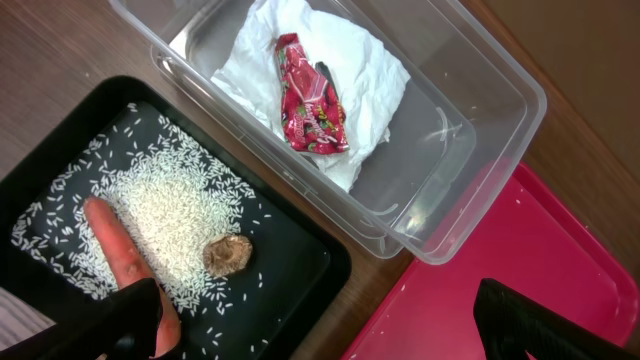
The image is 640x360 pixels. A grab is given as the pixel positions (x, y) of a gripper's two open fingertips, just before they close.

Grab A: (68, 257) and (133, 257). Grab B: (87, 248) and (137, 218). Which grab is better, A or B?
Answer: B

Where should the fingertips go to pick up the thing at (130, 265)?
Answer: [[91, 249], [141, 225]]

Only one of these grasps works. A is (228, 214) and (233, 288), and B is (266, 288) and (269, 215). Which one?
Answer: A

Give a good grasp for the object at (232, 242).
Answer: [[226, 223], [229, 280]]

